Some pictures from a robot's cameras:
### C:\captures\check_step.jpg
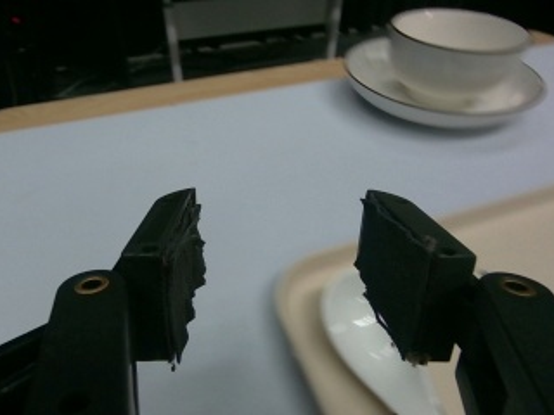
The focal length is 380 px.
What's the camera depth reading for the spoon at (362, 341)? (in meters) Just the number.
0.191
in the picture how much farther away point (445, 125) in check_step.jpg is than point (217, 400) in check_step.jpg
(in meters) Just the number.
0.159
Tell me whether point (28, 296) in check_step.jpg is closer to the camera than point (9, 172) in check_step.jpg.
yes
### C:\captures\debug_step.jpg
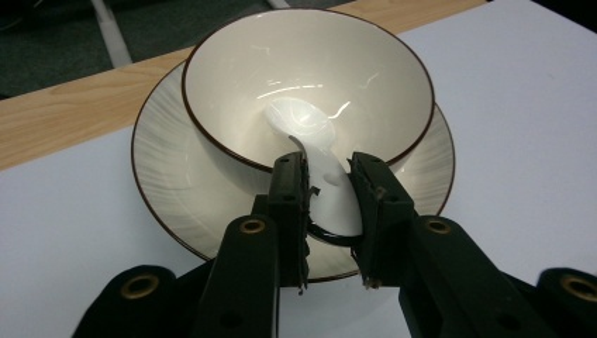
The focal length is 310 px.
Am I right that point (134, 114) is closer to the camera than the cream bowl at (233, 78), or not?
no
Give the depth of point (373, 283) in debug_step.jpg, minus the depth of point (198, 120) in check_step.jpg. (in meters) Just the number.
-0.276
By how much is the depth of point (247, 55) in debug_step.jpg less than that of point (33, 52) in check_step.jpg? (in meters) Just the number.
1.352
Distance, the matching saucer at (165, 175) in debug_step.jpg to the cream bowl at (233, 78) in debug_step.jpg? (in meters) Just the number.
0.064
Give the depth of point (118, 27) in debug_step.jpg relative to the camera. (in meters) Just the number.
1.341
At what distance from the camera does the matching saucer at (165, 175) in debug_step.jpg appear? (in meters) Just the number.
0.166
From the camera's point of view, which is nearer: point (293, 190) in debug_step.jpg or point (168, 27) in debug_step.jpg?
point (293, 190) in debug_step.jpg
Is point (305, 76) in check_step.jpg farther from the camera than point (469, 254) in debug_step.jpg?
yes
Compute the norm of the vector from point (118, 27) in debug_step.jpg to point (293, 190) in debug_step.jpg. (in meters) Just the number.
1.618
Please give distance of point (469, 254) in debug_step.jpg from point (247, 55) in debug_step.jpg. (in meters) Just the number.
0.147
